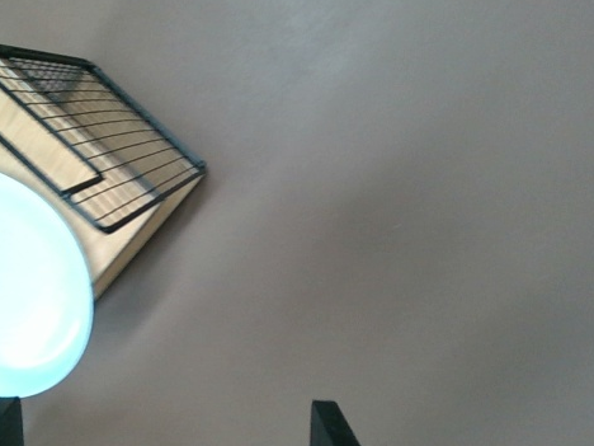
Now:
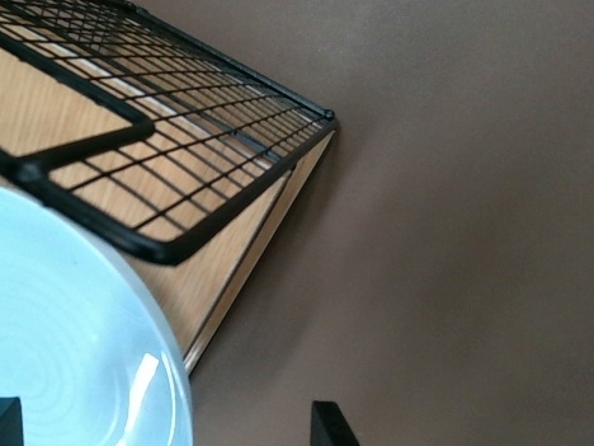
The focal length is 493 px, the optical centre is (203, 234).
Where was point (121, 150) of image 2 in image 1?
[93, 187]
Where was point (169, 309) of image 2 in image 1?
[89, 259]
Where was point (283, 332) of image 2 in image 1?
[151, 295]
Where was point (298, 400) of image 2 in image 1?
[156, 342]
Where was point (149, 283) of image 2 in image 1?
[80, 244]
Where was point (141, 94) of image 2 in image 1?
[97, 153]
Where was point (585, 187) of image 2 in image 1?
[330, 235]
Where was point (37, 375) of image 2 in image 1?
[1, 286]
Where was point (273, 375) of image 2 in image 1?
[139, 324]
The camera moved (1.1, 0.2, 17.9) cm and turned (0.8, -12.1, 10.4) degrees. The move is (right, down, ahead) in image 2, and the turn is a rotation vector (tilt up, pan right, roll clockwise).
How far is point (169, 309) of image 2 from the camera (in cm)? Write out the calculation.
In image 1: (89, 259)
Lens distortion: small
Corrected for the turn = (89, 259) rotated by (-0.8, 12.1, -10.4) degrees = (201, 276)
Shift in y = 276 - 309 = -33 px
Pixels from centre = 276 - 234 = 42 px
Depth = (focal length · move down - pixels from centre · move ahead) / shift = (493 · 0.2 - 42 · 17.9) / (-33) = (98.6 - 751.8) / (-33) = -653.2 / (-33) = 19.8 cm
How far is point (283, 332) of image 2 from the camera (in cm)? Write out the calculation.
In image 1: (151, 295)
Lens distortion: small
Corrected for the turn = (151, 295) rotated by (-0.8, 12.1, -10.4) degrees = (268, 301)
Shift in y = 301 - 332 = -31 px
Pixels from centre = 301 - 234 = 67 px
Depth = (focal length · move down - pixels from centre · move ahead) / shift = (493 · 0.2 - 67 · 17.9) / (-31) = (98.6 - 1199.3) / (-31) = -1100.7 / (-31) = 35.5 cm
